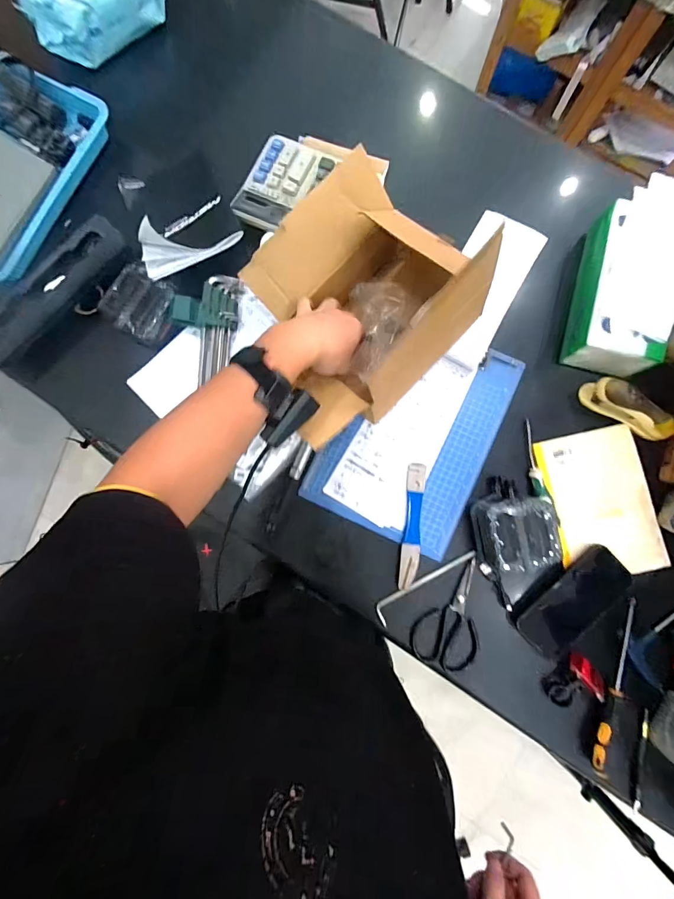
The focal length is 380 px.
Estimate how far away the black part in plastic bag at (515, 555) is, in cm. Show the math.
Edge pixels: (496, 478), (522, 610)
True size across the line of sight: about 18.2 cm
Apparent size = sqrt((522 - 496)^2 + (610 - 478)^2) = 135 px
Depth = focal length * true size / apparent size = 380 * 18.2 / 135 = 51.2 cm
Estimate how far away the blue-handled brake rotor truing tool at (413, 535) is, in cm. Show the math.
Edge pixels: (418, 463), (407, 588)
True size across the line of sight: about 17.7 cm
Apparent size = sqrt((418 - 407)^2 + (588 - 463)^2) = 125 px
Depth = focal length * true size / apparent size = 380 * 17.7 / 125 = 53.8 cm
